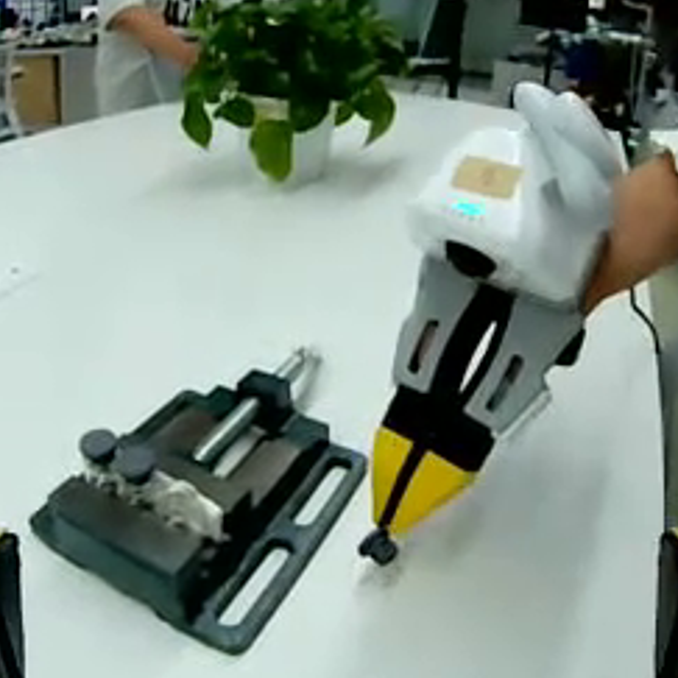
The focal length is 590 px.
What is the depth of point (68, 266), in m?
0.571
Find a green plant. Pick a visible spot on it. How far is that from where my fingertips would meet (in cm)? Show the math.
Where the fingertips would meet: at (343, 566), depth ≈ 11.6 cm
Green plant: at (322, 57), depth ≈ 76.4 cm
Ahead = object depth - fingertip depth = 76.4 - 11.6 = 64.8 cm
Right of the fingertips ≈ -1.0 cm
Down from the fingertips ≈ -37.9 cm
Distance = sqrt(ahead^2 + right^2 + down^2) = sqrt(64.8^2 + (-1.0)^2 + (-37.9)^2) = 75.1 cm
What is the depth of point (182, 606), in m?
0.226
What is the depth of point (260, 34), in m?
0.761
